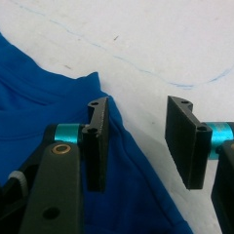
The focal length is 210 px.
| pixel x=118, y=169 distance from lens (centimetres) | 10.7 |
| pixel x=31, y=64 distance from lens (centimetres) | 13.8 |
| pixel x=86, y=143 distance from lens (centimetres) | 7.2 |
| pixel x=84, y=120 distance from lens (centimetres) | 10.5 |
